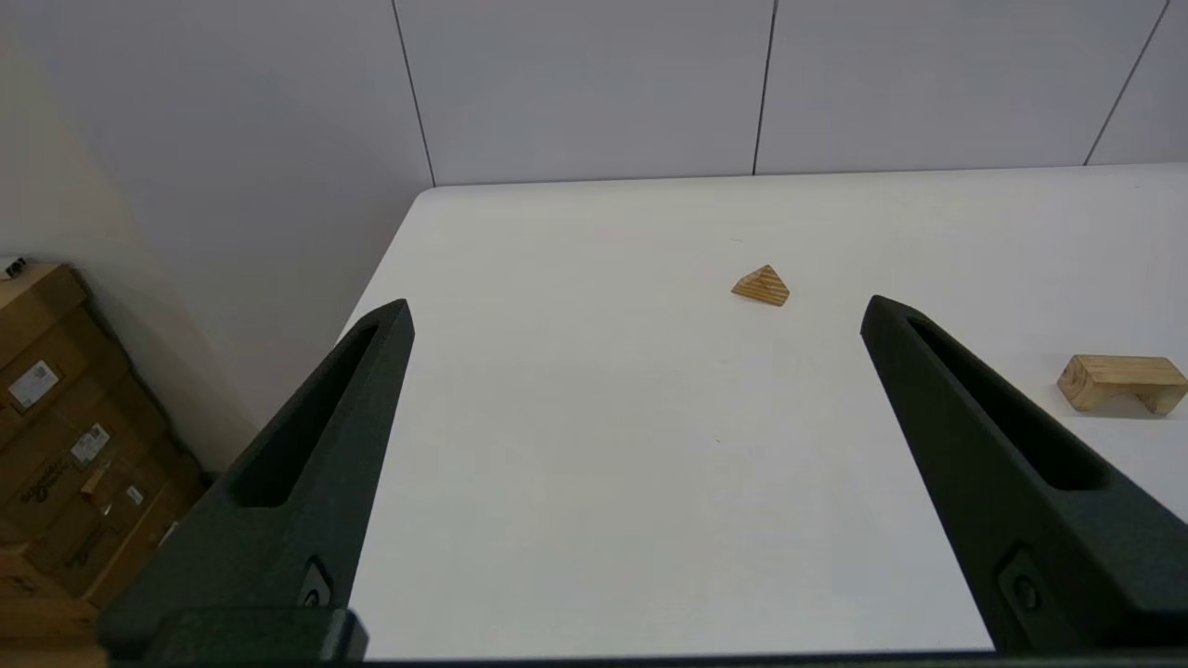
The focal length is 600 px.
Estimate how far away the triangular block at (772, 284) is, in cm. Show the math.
Physical size ≈ 4.2 cm
Endpoints: (744, 277), (788, 289)
Size in the image = √((788 - 744)² + (289 - 277)²) = 46 px
Distance = focal length · physical size / size in the image = 600 · 4.2 / 46 = 54.8 cm
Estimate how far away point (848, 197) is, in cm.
68.0
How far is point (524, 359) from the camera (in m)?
0.484
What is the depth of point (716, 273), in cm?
57.0
